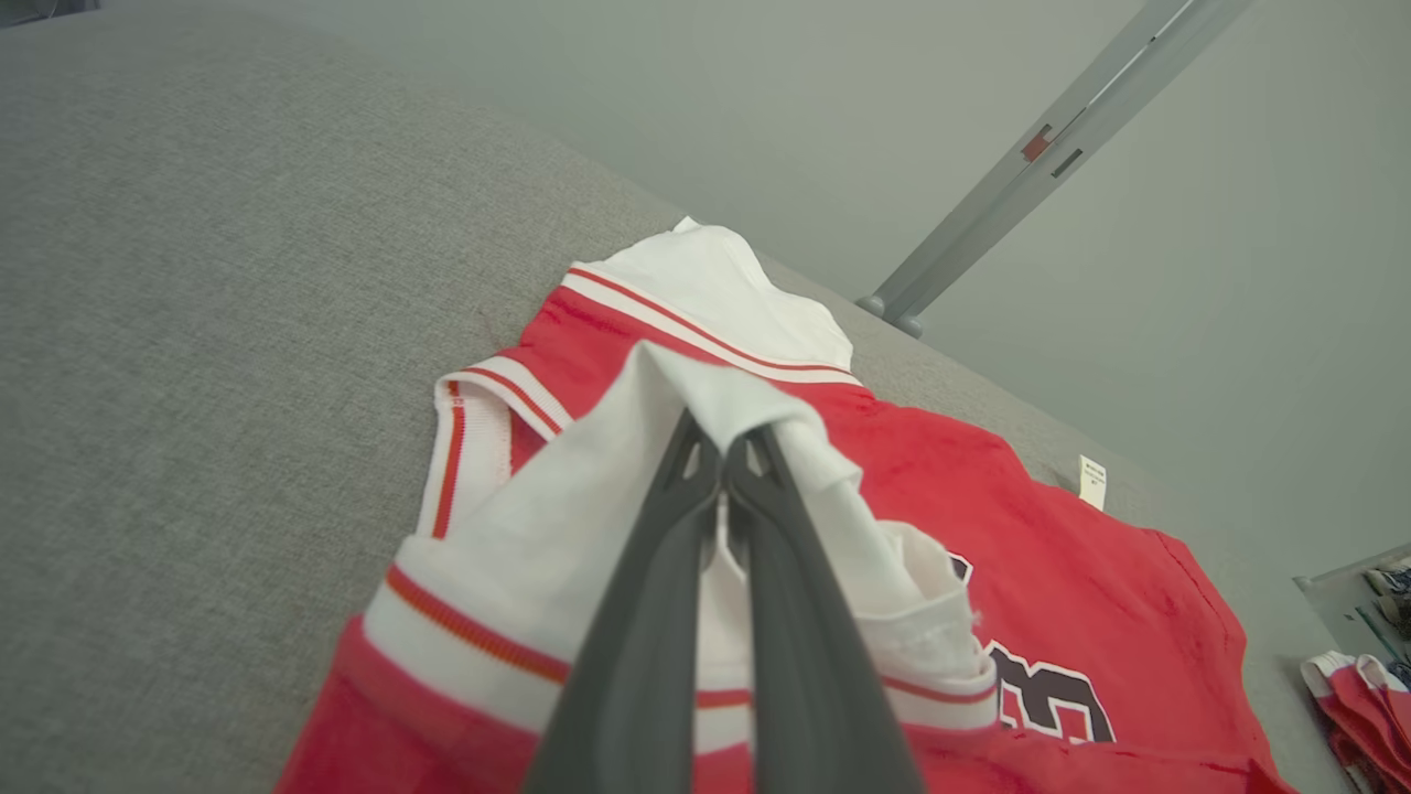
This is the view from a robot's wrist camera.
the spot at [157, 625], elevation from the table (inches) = 0.0
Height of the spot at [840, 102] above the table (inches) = 0.8
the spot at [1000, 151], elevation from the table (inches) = 2.2
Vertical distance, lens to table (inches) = 6.4
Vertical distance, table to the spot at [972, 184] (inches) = 0.6
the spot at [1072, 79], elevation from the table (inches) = 5.6
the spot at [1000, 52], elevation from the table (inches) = 5.0
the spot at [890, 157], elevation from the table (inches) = 0.0
